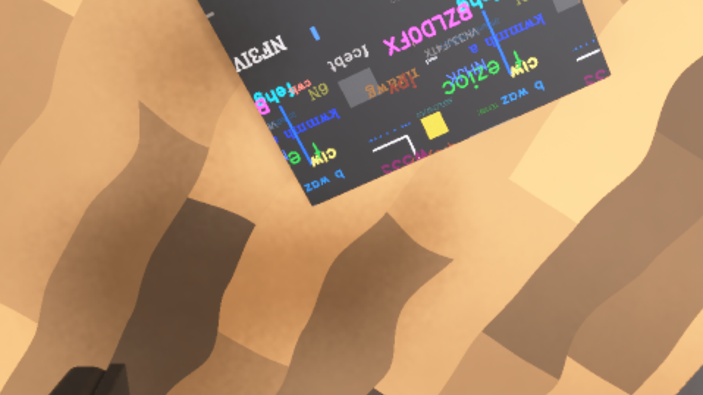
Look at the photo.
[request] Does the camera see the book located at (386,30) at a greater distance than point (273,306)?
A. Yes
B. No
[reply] B. No
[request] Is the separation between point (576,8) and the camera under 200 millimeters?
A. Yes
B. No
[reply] B. No
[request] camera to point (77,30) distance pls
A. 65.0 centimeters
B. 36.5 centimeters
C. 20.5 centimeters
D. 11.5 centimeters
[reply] B. 36.5 centimeters
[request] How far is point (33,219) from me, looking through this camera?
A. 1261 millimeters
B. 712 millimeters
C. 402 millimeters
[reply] C. 402 millimeters
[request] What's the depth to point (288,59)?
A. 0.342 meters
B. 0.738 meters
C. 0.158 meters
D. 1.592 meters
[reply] A. 0.342 meters
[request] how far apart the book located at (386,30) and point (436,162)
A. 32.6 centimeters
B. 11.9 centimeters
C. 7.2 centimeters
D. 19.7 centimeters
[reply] C. 7.2 centimeters
